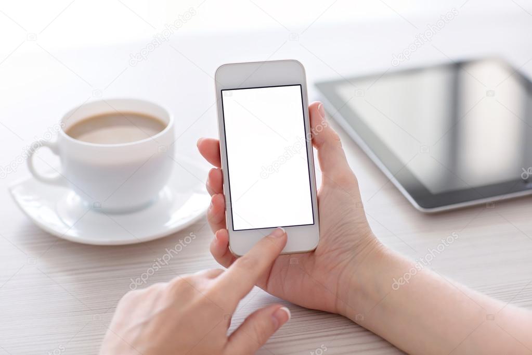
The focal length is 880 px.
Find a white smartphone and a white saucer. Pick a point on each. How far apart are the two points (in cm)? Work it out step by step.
White smartphone: at (267, 154), depth: about 57.7 cm
White saucer: at (116, 225), depth: about 62.8 cm
Gap in the image plane: about 11.8 cm
Depth gap = 62.8 - 57.7 = 5.1 cm
Distance = sqrt(gap in the image plane^2 + depth gap^2) = sqrt(11.8^2 + 5.1^2) = 12.9 cm
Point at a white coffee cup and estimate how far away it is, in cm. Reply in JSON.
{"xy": [112, 162], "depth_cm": 61.2}
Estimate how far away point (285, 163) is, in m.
0.58
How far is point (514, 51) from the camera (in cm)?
86.4
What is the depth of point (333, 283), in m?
0.57
